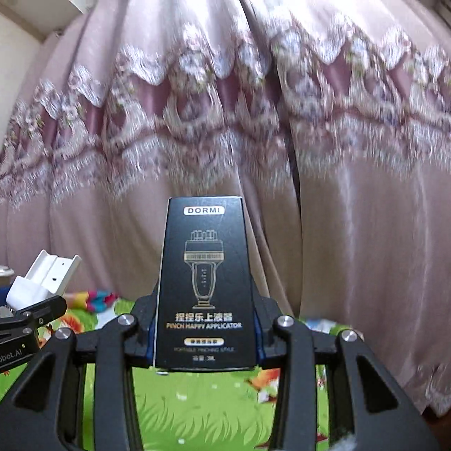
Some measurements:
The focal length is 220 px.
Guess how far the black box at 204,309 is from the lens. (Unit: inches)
Approx. 3.3 in.
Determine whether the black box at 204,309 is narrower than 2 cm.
No.
